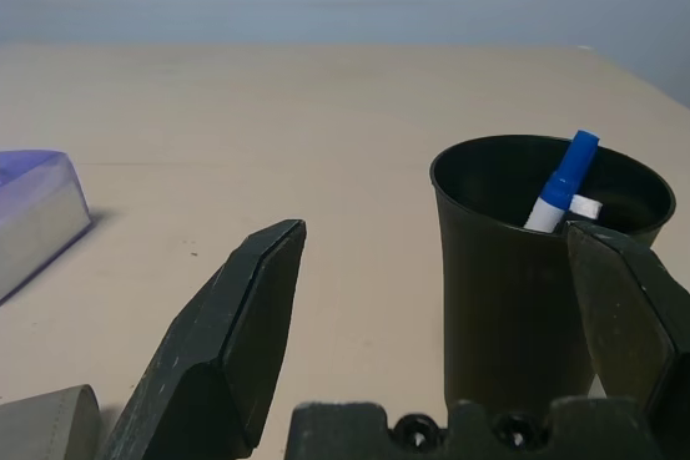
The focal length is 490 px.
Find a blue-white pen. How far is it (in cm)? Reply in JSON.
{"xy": [553, 203], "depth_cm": 20.4}
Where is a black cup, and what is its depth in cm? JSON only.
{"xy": [517, 355], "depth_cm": 17.3}
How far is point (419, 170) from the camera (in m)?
0.450
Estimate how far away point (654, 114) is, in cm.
60.3
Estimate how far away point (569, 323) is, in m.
0.162
